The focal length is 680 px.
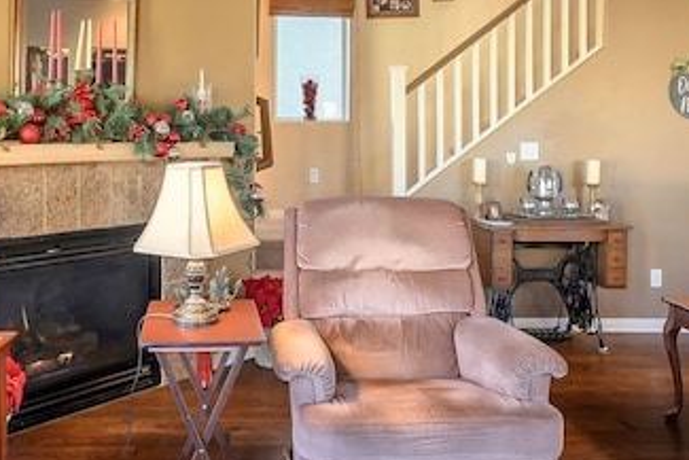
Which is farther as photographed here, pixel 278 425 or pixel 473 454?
pixel 278 425

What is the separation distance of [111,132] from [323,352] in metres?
1.50

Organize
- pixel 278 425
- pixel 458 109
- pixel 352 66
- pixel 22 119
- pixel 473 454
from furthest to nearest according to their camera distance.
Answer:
pixel 352 66
pixel 458 109
pixel 278 425
pixel 22 119
pixel 473 454

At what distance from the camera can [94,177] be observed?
2.99 m

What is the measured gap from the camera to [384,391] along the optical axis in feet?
7.57

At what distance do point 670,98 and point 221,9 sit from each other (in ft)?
9.84

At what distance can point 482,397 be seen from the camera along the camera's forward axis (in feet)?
7.47

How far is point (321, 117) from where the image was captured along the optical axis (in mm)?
5721

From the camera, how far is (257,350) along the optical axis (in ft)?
12.4

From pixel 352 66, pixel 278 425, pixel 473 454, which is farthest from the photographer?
pixel 352 66

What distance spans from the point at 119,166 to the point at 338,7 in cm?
295

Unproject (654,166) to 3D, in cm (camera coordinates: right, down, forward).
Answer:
(197, -44, 476)

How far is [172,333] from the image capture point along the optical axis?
2.15 metres

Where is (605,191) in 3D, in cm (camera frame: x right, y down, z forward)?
(166, -27, 474)

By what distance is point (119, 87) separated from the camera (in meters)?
2.97

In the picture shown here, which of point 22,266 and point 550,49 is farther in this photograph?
point 550,49

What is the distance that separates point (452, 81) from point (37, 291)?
131 inches

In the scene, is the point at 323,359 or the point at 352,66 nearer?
the point at 323,359

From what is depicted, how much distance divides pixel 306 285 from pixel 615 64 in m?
3.07

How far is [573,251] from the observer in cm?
457

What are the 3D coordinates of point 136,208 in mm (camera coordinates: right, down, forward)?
(-1004, -100, 3200)

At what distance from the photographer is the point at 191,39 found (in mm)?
3427

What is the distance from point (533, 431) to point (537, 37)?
154 inches
